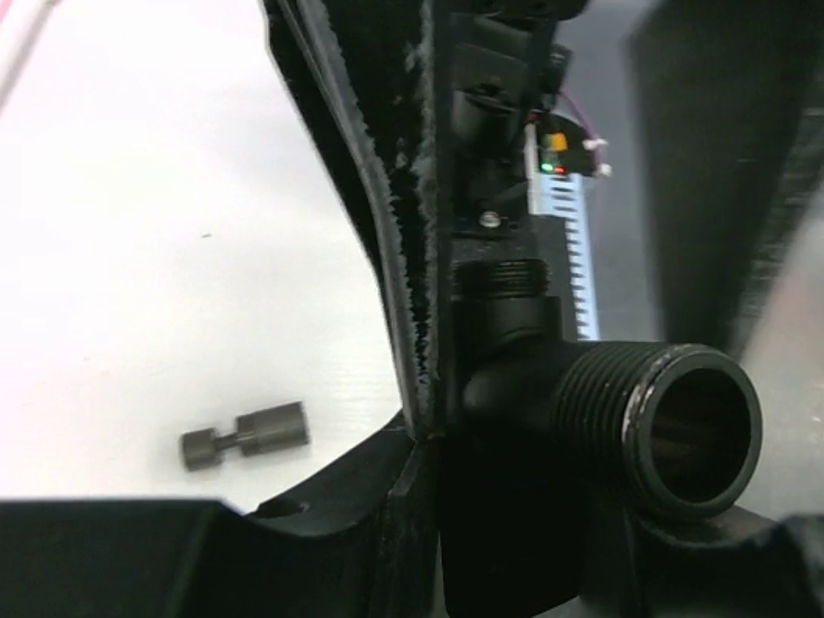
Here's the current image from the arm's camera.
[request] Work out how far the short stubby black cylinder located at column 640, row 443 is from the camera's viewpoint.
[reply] Somewhere near 0.07 m.
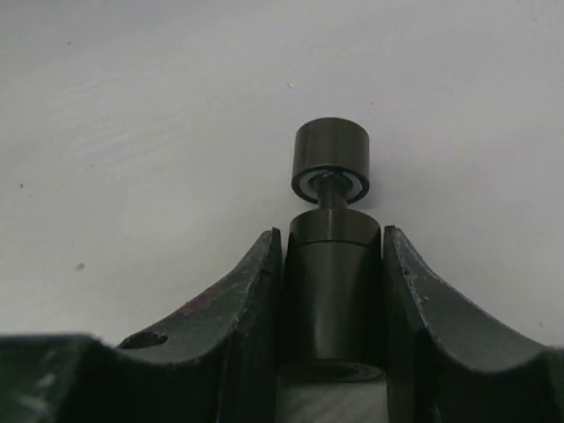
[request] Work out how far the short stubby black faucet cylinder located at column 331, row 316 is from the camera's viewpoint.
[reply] Somewhere near 0.09 m.
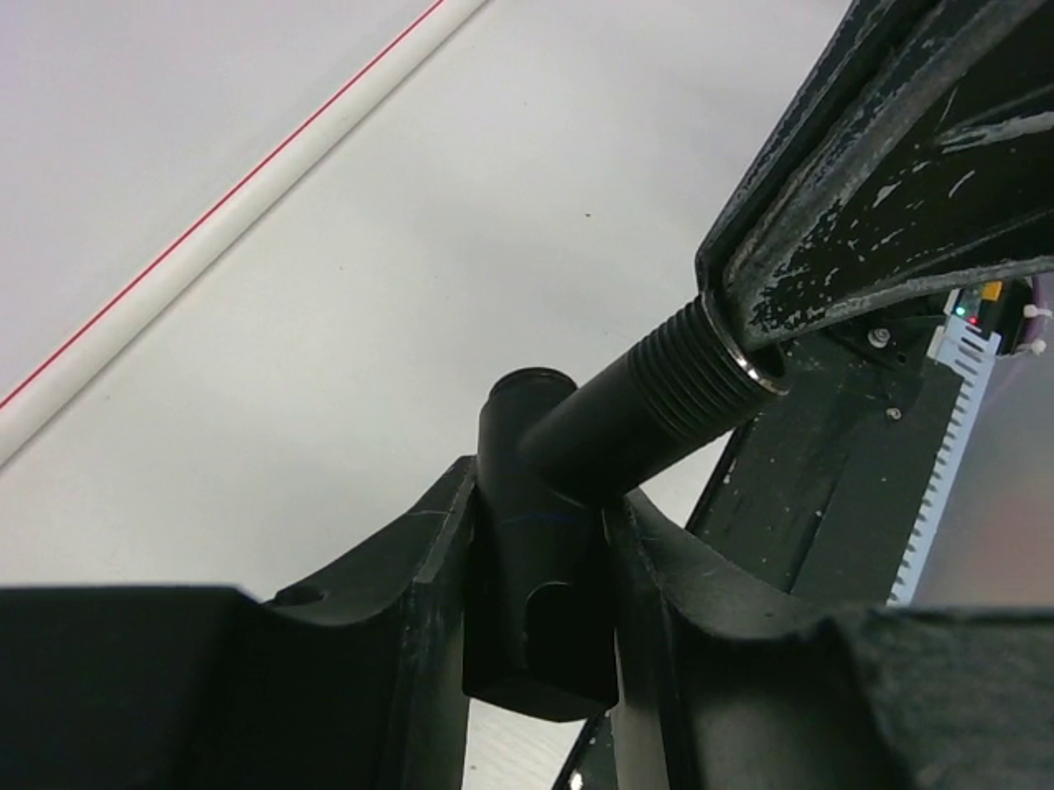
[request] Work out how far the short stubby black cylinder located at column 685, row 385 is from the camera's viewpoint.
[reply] Somewhere near 0.10 m.
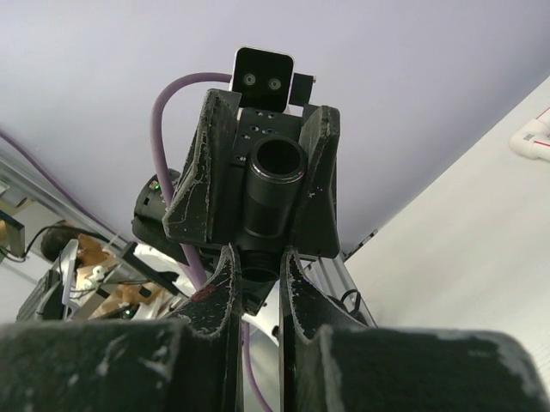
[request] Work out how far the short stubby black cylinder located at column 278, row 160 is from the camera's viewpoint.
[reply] Somewhere near 0.13 m.
